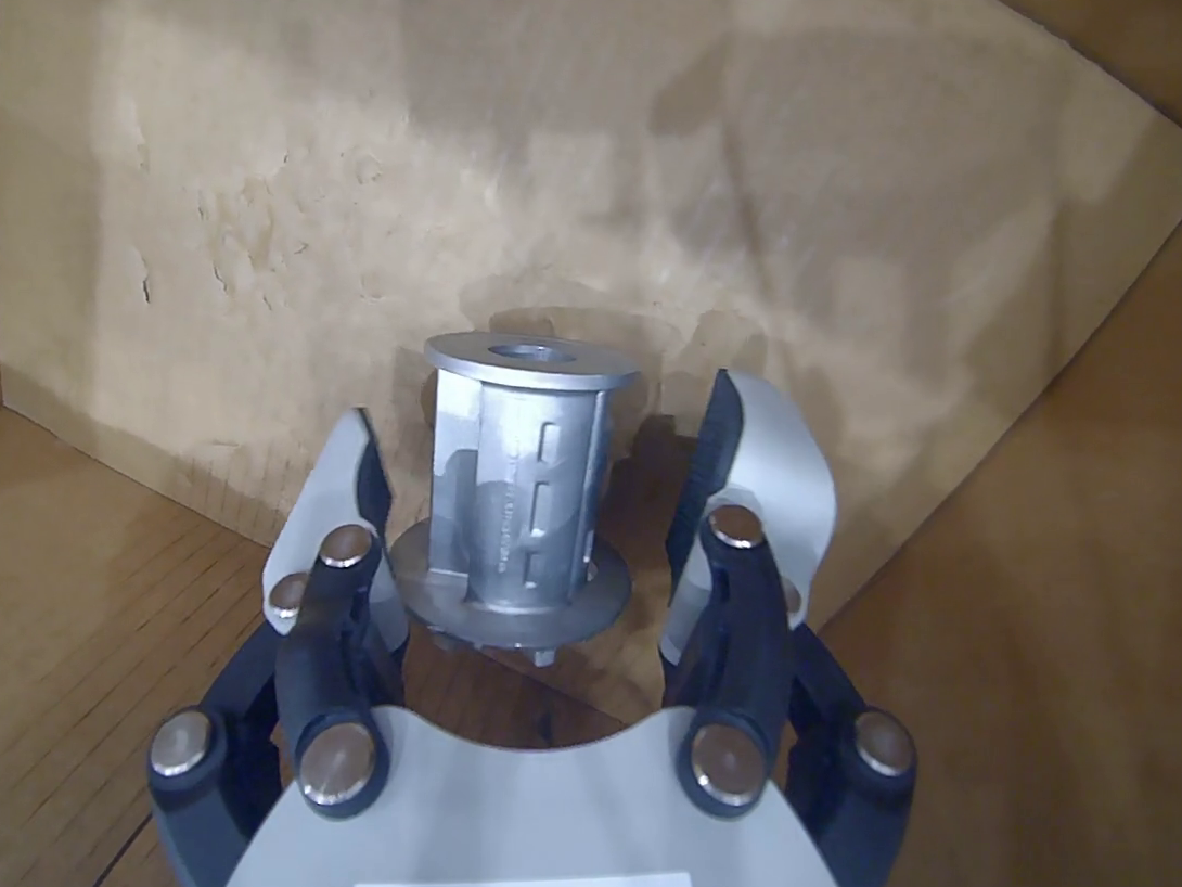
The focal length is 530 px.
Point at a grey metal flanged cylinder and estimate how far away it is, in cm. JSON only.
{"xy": [519, 484], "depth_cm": 9.8}
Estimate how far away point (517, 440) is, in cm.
9.6
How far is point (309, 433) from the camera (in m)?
0.159
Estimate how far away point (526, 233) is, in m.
0.125
